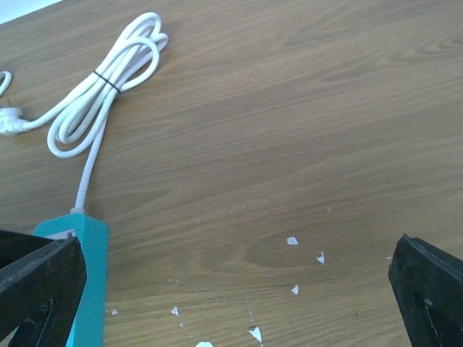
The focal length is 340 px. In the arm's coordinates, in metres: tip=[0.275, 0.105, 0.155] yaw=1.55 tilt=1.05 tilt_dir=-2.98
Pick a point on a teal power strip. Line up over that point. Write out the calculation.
Teal power strip: pixel (91, 231)
Spot straight below the gripper: (307, 311)
Offset right in the image ≈ -0.159 m
Offset up in the image ≈ 0.060 m
Image right, in the arm's axes = (cos(yaw), sin(yaw)) = (cos(1.55), sin(1.55)) = (0.021, 1.000)
Image up, in the arm's axes = (-sin(yaw), cos(yaw)) = (-1.000, 0.021)
Move = offset right * image right + offset up * image up = -0.159 * (0.021, 1.000) + 0.060 * (-1.000, 0.021) = (-0.063, -0.158) m
New position = tip + move = (0.275, 0.105) + (-0.063, -0.158) = (0.212, -0.053) m
Distance to move = sqrt((-0.063)^2 + (-0.158)^2) = 0.170 m
Lined up to begin with (within 0.02 m)? 0.170 >= 0.02, so no
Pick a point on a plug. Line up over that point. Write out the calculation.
Plug: pixel (7, 120)
Spot straight below the gripper: (307, 311)
Offset right in the image ≈ -0.302 m
Offset up in the image ≈ 0.196 m
Image right, in the arm's axes = (cos(yaw), sin(yaw)) = (cos(1.55), sin(1.55)) = (0.021, 1.000)
Image up, in the arm's axes = (-sin(yaw), cos(yaw)) = (-1.000, 0.021)
Move = offset right * image right + offset up * image up = -0.302 * (0.021, 1.000) + 0.196 * (-1.000, 0.021) = (-0.202, -0.298) m
New position = tip + move = (0.275, 0.105) + (-0.202, -0.298) = (0.073, -0.193) m
Distance to move = sqrt((-0.202)^2 + (-0.298)^2) = 0.360 m
Lined up to begin with (within 0.02 m)? 0.360 >= 0.02, so no
